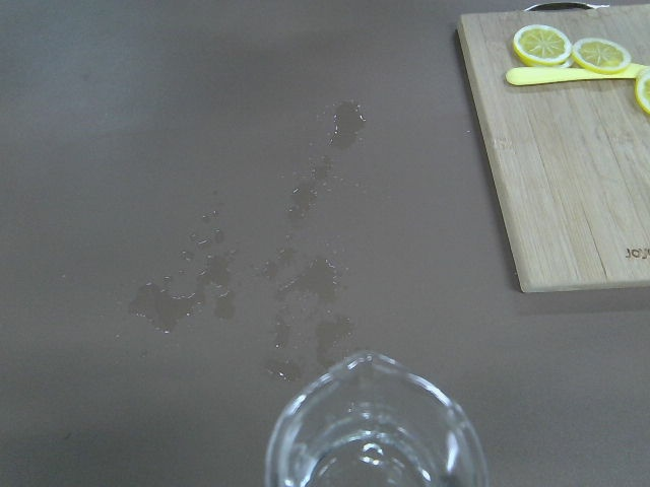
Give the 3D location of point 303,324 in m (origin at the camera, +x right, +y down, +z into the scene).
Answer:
(-0.019, 0.068, 0.386)

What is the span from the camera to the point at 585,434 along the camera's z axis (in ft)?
1.120

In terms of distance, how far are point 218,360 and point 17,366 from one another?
0.163m

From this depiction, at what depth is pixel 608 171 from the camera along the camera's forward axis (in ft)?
1.390

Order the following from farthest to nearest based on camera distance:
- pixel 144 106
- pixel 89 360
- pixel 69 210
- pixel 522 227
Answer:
pixel 144 106
pixel 69 210
pixel 522 227
pixel 89 360

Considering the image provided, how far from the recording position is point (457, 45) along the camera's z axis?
1.734 feet

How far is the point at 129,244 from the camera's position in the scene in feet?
1.395

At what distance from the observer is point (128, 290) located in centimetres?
40.4

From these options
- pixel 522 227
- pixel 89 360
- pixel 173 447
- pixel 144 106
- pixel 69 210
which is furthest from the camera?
pixel 144 106

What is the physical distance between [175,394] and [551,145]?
39.6cm

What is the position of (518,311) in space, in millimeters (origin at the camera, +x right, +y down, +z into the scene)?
(158, 57, 385)

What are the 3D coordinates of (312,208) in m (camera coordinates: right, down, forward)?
(-0.013, -0.031, 0.436)

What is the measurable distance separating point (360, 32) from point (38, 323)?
44.4 centimetres

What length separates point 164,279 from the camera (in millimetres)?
408

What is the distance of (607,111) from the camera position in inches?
17.91

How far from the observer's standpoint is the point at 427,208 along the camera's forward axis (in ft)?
1.418

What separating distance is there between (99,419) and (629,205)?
0.470 meters

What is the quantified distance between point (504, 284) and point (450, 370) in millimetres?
89

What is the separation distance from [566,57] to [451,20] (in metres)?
0.139

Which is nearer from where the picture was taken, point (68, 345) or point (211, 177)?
point (68, 345)

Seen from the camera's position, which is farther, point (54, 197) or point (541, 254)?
point (54, 197)

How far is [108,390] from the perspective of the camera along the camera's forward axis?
14.40 inches
